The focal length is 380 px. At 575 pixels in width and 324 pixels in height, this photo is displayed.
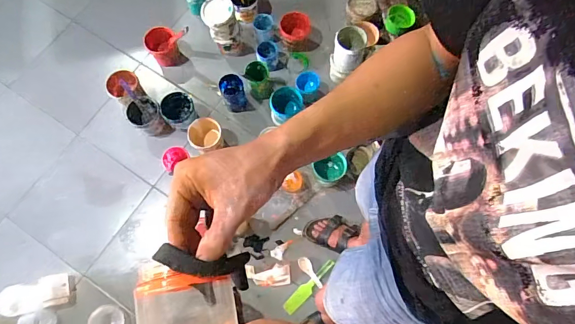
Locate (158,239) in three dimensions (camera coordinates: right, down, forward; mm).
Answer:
(-515, 311, 1504)

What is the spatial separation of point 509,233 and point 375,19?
1.50m

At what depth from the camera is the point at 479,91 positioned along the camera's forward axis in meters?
0.30

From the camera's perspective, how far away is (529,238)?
230 mm

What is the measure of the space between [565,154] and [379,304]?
19.99 inches

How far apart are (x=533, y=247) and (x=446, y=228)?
7.8 cm

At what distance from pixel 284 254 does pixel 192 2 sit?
1.11m

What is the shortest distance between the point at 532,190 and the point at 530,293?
0.222 feet

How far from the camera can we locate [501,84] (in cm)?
27.5

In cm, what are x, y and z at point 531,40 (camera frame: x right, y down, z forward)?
(15.8, -7.8, 24.3)

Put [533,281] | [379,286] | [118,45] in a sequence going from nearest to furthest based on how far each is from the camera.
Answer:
[533,281] → [379,286] → [118,45]

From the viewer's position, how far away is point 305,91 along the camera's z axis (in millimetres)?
1533

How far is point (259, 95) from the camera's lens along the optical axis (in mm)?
1616

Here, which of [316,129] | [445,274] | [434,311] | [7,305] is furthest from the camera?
[7,305]

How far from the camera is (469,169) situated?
1.002 ft

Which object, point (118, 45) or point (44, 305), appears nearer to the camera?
point (44, 305)

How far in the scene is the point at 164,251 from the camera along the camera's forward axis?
32.2 centimetres

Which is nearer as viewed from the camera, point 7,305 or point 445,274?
point 445,274

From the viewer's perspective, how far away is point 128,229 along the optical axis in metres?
1.43

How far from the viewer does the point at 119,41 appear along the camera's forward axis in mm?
1814

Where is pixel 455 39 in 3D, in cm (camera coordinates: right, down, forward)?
(51.9, -37.8, 116.2)

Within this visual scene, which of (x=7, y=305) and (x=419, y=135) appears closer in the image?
(x=419, y=135)

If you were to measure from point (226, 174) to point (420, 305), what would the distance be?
15.26 inches
